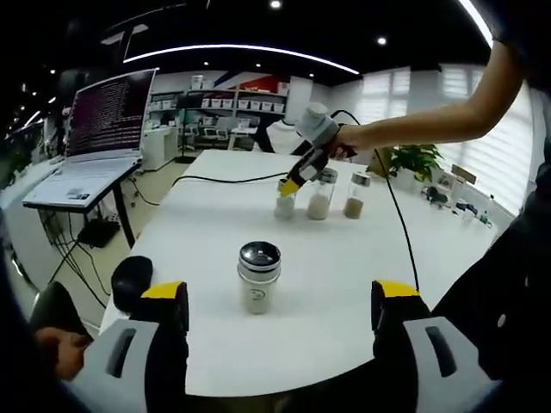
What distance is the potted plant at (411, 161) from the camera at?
~83.7 cm

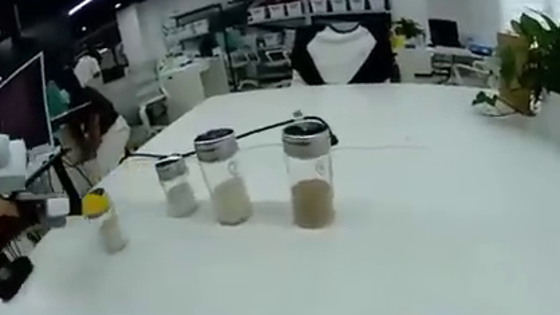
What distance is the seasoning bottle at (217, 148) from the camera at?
~33.0 cm

